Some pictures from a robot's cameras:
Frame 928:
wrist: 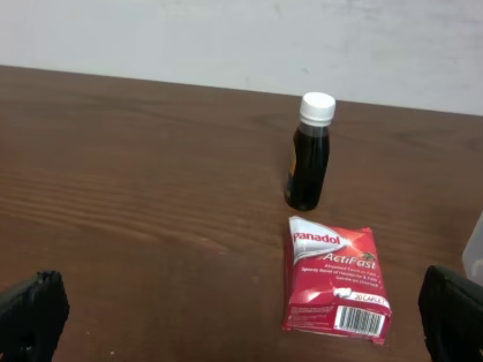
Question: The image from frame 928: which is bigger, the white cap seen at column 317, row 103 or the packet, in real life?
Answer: The packet

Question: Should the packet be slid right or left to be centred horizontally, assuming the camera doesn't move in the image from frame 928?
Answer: Left

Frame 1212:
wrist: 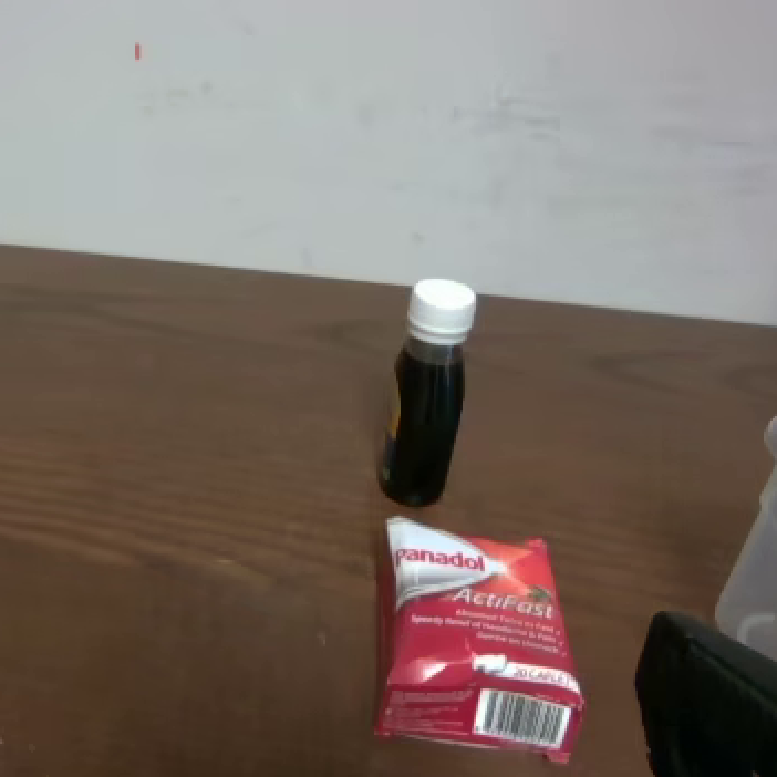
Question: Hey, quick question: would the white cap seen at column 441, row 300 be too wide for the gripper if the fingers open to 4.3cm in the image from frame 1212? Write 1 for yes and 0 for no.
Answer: 0

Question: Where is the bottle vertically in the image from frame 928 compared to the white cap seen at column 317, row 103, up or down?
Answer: Down

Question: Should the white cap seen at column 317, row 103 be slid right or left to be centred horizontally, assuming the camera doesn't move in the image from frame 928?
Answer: Left

